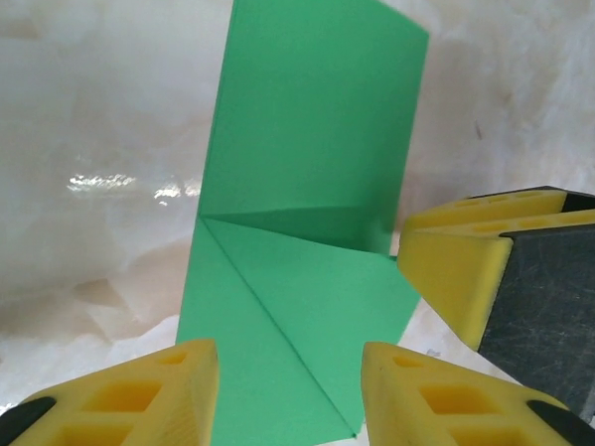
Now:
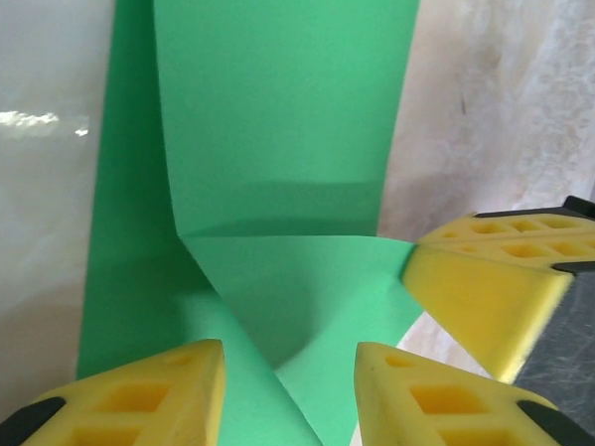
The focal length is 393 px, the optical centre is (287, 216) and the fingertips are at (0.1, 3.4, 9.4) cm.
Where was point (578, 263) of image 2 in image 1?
[526, 231]
